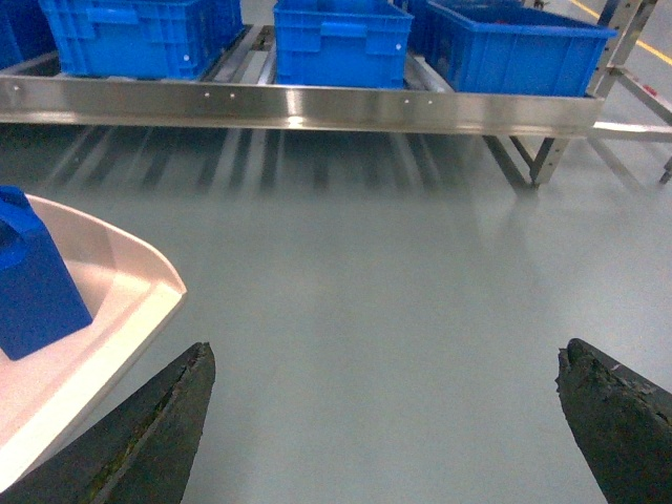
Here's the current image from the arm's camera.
pixel x=421, y=39 vs pixel x=624, y=462 depth delta: 126.8 centimeters
pixel x=417, y=81 vs pixel x=28, y=482 depth delta: 101.0 centimeters
pixel x=159, y=395 camera depth: 7.8 centimeters
pixel x=98, y=299 z-depth: 25.8 centimeters
pixel x=131, y=486 camera distance: 6.9 centimeters
straight-line distance pixel x=624, y=462 to pixel x=98, y=299: 27.3 centimeters
